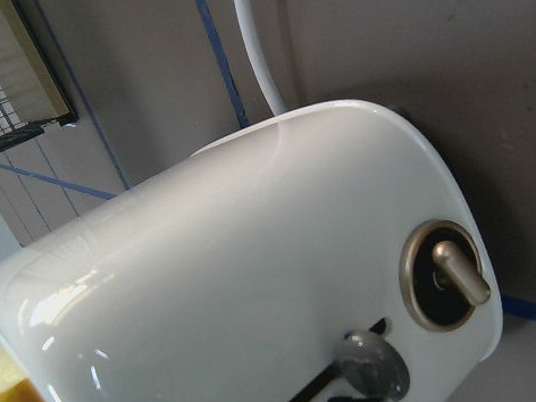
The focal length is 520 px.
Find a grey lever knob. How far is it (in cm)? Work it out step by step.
Location: (450, 258)
Endpoints: (436, 244), (486, 299)
Apparent size = sqrt((486 - 436)^2 + (299 - 244)^2) = 74 px
Real size ≈ 2.6 cm
Depth = focal length * real size / apparent size = 520 * 2.6 / 74 = 18.3 cm
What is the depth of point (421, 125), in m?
0.214
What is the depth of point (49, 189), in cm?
76.1
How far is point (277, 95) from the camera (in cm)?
25.3
